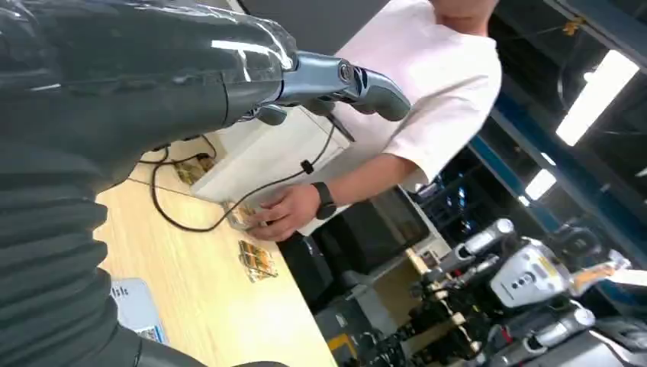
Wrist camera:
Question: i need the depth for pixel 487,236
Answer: approximately 1942 millimetres

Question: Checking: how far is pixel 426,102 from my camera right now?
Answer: approximately 726 millimetres

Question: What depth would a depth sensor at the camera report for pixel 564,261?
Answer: approximately 1805 millimetres

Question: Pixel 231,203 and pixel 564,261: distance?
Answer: approximately 1960 millimetres

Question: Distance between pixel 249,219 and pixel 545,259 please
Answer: approximately 1790 millimetres

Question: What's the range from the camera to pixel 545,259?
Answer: approximately 1762 millimetres

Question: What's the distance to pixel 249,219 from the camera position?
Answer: approximately 614 millimetres

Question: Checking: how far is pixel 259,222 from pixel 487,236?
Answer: approximately 1734 millimetres

